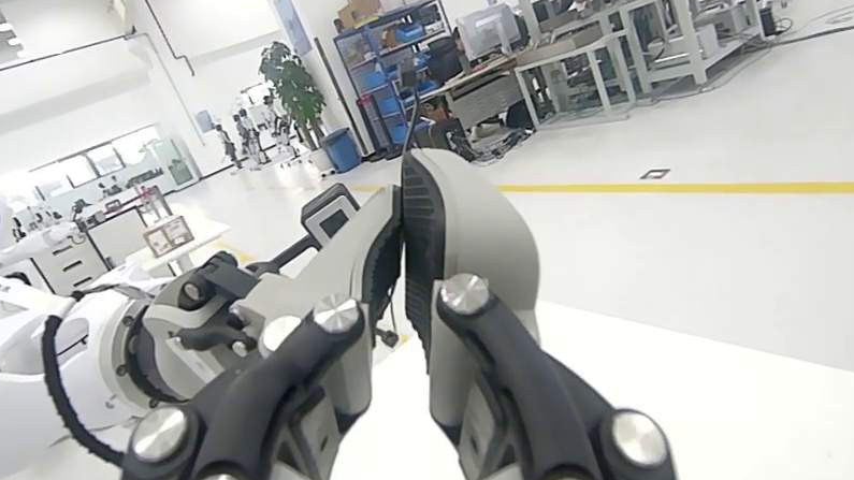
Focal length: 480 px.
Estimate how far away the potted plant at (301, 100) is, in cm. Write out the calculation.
Real span ≈ 117.5 cm
Edge pixels: (271, 45), (322, 137)
Apparent span = √((322 − 271)² + (137 − 45)²) = 105 px
Depth = focal length × real span / apparent span = 480 × 117.5 / 105 = 537.1 cm
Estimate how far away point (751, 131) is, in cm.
256.3
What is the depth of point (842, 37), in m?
3.273
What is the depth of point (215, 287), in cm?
21.8
